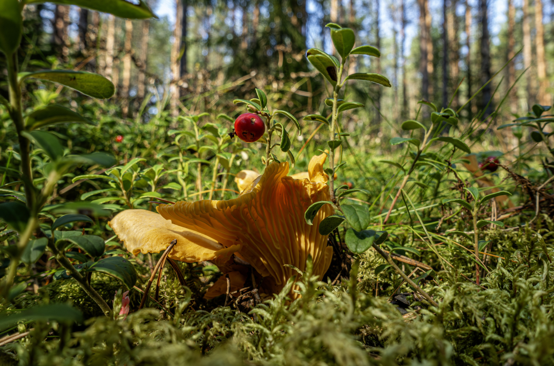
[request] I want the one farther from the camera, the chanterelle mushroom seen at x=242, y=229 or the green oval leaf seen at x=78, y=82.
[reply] The chanterelle mushroom.
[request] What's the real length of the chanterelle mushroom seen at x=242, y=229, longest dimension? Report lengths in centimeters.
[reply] 6.5 cm.
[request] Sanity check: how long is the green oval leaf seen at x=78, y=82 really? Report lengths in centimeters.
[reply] 2.2 cm.
